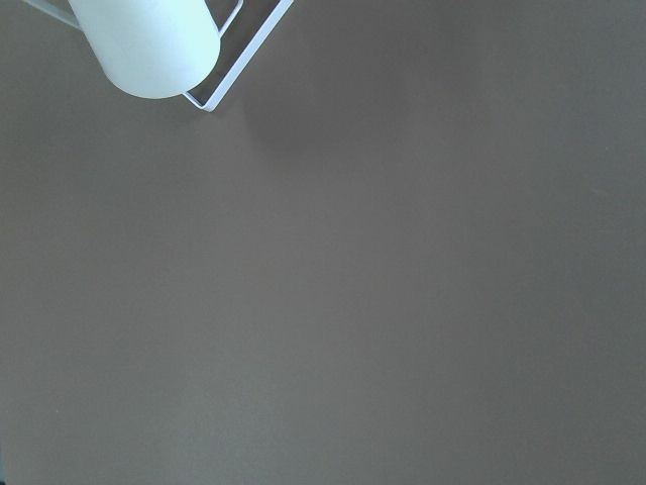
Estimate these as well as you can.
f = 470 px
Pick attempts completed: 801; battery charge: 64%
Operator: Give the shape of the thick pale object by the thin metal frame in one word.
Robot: cylindrical
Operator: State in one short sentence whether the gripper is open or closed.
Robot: I can't tell, because no gripper fingers are clearly visible.
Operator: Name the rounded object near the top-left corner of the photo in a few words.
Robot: a white cup-like object
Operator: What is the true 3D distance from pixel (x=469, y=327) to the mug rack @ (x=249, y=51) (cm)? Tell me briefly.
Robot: Somewhere around 26.3 cm.
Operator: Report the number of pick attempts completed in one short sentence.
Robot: 801 pick attempts have been completed.
